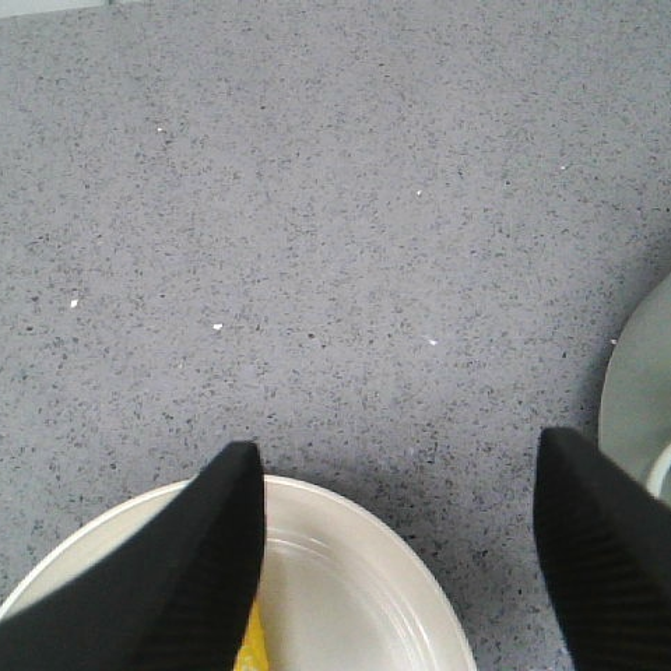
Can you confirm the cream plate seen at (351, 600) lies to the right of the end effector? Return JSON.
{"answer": false}

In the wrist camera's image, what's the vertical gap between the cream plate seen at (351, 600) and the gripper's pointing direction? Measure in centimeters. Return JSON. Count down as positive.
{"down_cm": 15.1}

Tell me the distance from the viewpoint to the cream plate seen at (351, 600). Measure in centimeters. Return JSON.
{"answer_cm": 29.3}

